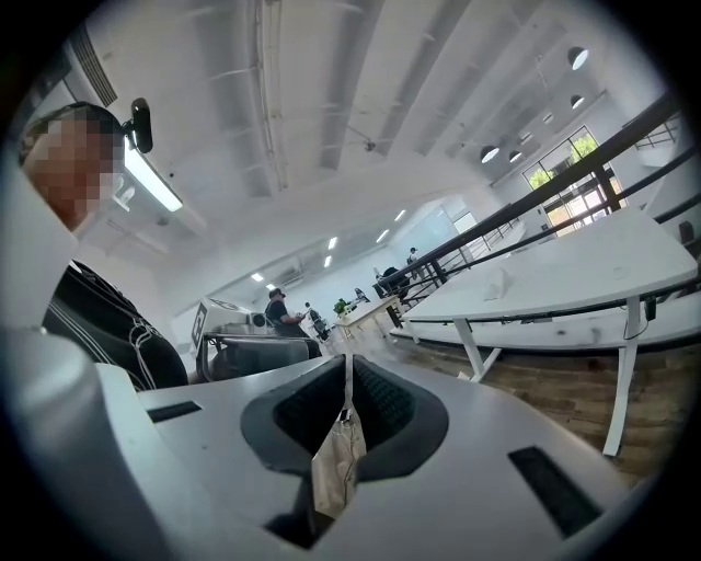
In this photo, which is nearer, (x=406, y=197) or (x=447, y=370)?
(x=447, y=370)

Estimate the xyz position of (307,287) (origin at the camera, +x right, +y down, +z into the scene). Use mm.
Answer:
(-1647, 353, 6114)

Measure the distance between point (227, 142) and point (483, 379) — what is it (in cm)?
383.7

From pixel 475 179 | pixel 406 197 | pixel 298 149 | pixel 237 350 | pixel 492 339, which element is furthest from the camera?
pixel 475 179

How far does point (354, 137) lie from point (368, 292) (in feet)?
16.130

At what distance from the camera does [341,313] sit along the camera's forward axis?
2.984 meters

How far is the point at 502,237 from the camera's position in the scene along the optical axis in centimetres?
435.0

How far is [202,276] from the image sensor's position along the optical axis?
245.8 cm

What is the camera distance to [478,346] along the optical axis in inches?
47.76

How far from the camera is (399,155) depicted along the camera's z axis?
3.921m

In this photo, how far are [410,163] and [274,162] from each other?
3.625 metres

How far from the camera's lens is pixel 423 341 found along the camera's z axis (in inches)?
86.32

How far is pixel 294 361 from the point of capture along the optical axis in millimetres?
139

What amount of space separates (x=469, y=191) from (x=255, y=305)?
28.602ft

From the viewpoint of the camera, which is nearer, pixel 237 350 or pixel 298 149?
pixel 237 350

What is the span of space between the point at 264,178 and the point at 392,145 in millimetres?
3226

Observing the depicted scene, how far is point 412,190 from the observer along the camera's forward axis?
12.552ft

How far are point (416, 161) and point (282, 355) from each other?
5.554m

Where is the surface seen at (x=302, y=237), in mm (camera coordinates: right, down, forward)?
(-913, -779, 3031)

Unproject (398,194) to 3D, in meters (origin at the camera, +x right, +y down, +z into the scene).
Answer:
(1.146, -2.039, 3.709)

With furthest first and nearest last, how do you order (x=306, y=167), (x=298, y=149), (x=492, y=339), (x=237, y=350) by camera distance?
(x=306, y=167) → (x=298, y=149) → (x=492, y=339) → (x=237, y=350)

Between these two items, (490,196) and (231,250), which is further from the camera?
(490,196)

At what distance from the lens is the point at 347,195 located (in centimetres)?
339.2
